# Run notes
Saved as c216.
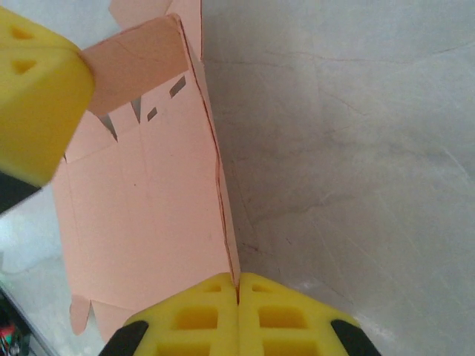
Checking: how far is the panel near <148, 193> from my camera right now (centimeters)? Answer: 22.2
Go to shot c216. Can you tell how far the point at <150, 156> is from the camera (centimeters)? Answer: 21.3
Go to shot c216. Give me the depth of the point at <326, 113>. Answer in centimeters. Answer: 15.2
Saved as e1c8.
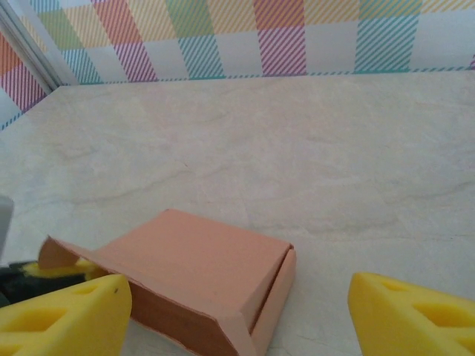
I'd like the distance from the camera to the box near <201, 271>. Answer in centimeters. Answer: 22.6
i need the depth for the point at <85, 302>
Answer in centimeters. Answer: 7.2
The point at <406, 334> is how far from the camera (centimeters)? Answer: 6.4
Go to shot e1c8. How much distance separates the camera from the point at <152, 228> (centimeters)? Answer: 28.2
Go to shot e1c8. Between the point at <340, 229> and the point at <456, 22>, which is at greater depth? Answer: point at <456, 22>
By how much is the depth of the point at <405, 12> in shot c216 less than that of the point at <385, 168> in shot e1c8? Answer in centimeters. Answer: 22.2
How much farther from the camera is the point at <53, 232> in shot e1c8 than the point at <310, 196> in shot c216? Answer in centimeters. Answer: 23.0
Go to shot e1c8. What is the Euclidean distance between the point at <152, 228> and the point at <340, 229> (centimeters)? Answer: 19.3
